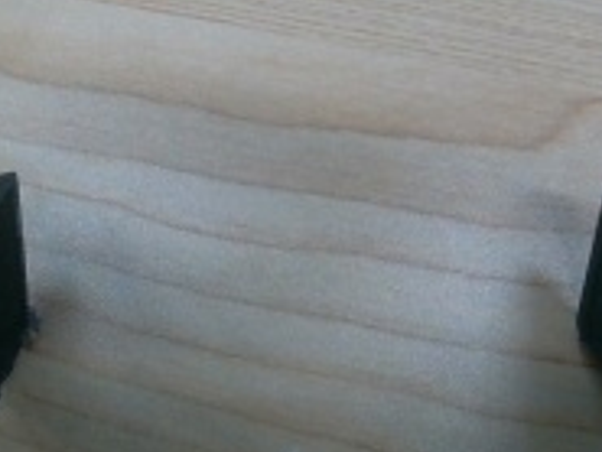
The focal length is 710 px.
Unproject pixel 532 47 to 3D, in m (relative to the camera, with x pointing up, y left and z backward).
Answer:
(0.032, -0.040, -0.127)

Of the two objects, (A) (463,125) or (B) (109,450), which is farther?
(A) (463,125)

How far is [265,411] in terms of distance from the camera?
97 mm

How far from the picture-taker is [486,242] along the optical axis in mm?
111

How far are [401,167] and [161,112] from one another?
40mm

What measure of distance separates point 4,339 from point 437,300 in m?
0.060

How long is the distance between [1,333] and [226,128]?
4.9 centimetres

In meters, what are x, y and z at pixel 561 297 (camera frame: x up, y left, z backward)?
(-0.010, -0.038, -0.108)

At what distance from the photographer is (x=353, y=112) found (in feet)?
0.389

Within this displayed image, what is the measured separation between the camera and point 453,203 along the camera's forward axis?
0.113 meters

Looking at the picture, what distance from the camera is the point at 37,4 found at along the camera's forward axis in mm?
123

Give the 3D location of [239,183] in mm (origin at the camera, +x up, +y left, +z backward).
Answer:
(7, 10, -111)

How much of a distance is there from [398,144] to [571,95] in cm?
3.2

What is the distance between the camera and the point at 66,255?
104mm

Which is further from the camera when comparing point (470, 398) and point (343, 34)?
point (343, 34)

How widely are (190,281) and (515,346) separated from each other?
0.047 m

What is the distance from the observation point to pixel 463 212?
112 mm

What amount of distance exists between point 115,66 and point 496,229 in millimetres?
68

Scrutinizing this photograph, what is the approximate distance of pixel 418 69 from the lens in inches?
4.85

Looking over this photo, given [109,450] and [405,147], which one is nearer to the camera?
[109,450]

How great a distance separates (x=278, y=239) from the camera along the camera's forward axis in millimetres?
108
